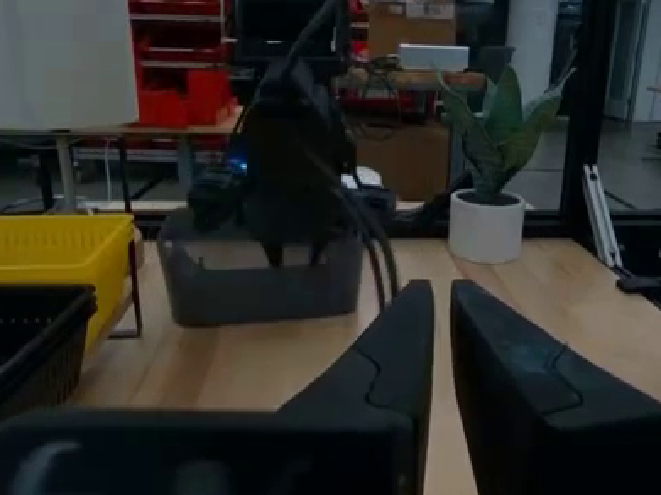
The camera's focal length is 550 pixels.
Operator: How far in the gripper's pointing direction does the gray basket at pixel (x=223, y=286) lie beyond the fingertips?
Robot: 358 millimetres.
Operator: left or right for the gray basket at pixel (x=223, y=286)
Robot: Left.
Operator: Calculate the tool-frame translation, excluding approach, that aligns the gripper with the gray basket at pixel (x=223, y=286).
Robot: Left 175 millimetres, down 180 millimetres.
